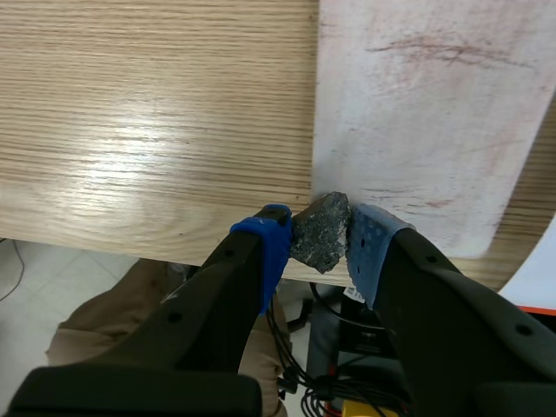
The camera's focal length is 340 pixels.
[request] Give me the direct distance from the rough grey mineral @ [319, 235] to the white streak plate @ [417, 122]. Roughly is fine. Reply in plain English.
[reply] The rough grey mineral @ [319, 235] and the white streak plate @ [417, 122] are 60 millimetres apart.
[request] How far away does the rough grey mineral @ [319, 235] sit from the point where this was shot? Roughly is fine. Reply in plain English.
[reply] Seen from the camera, the rough grey mineral @ [319, 235] lies at a depth of 142 millimetres.
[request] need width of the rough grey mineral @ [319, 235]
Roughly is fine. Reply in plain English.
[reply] The estimated width of the rough grey mineral @ [319, 235] is 22 millimetres.
